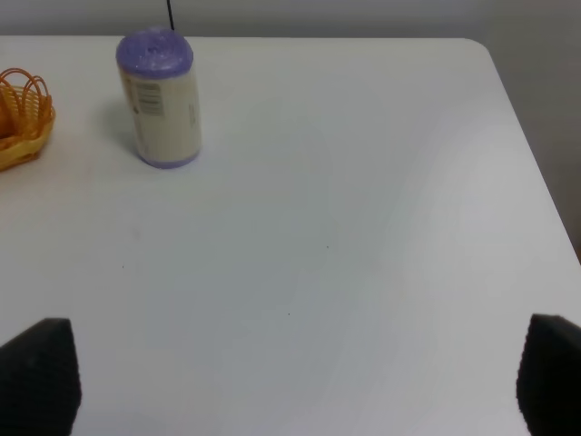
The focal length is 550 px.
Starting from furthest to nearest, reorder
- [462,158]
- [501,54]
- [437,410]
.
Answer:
[501,54]
[462,158]
[437,410]

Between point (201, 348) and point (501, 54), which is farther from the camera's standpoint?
point (501, 54)

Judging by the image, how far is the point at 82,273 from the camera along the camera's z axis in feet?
1.445

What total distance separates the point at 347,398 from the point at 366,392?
0.014 meters

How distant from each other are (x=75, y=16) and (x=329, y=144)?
40.9 centimetres

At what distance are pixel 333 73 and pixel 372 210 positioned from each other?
0.207 m

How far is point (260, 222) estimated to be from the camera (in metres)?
0.476

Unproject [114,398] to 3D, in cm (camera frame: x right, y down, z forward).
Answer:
(-11.7, 11.9, 37.2)

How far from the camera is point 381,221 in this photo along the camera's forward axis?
485 mm

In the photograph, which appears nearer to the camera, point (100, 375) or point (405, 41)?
point (100, 375)

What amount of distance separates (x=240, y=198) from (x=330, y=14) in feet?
1.107

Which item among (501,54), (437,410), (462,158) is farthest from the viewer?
(501,54)

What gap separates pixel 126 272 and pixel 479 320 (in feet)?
0.913

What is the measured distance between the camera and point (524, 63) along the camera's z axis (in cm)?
76.5

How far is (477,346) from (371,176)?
185 mm

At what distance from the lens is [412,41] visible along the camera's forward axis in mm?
664

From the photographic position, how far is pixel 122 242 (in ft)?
1.509

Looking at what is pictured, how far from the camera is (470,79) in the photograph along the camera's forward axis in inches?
23.83

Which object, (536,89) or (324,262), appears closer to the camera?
(324,262)

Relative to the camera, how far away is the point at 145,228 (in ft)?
1.544

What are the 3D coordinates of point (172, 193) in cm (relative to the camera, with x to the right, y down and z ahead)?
(-10.6, -2.5, 49.7)

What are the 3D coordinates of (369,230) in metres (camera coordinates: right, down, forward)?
(0.071, 0.008, 0.478)

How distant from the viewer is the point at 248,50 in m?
0.654
